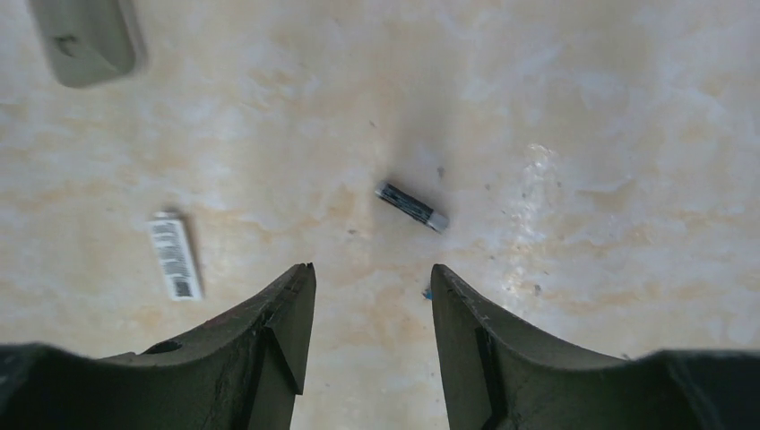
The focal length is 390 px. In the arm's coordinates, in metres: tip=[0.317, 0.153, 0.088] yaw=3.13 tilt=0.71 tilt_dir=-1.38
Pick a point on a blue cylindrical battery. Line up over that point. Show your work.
Blue cylindrical battery: pixel (389, 193)
Going straight down, the gripper lands at: (393, 232)
Offset right in the image ≈ -0.001 m
Offset up in the image ≈ 0.023 m
Image right, in the arm's axes = (cos(yaw), sin(yaw)) = (cos(3.13), sin(3.13)) = (-1.000, 0.012)
Image up, in the arm's axes = (-sin(yaw), cos(yaw)) = (-0.012, -1.000)
Move = offset right × image right + offset up × image up = -0.001 × (-1.000, 0.012) + 0.023 × (-0.012, -1.000) = (0.001, -0.023) m
Goal = tip + move = (0.317, 0.153) + (0.001, -0.023) = (0.318, 0.130) m
Length of the move = √(0.001² + (-0.023)²) = 0.023 m
Lined up before the move (within 0.02 m)? 0.023 ≥ 0.02, so no
